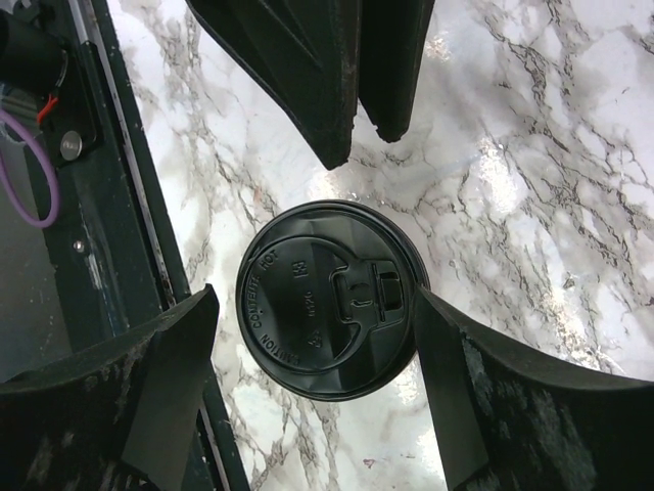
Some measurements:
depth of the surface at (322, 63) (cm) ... 13
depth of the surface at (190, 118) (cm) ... 35
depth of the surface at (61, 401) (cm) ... 6
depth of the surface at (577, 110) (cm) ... 24
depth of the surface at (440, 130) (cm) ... 27
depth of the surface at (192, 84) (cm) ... 35
